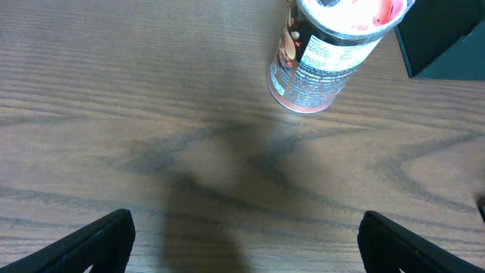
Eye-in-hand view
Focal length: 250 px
> The can, left or right of the fingertips, and how much?
right by 5.1 centimeters
> How far is the can from where the picture was taken?
13.4 centimeters
> The can relative to the end effector axis, up/down, as seen from the wrist camera?
up by 6.6 centimeters
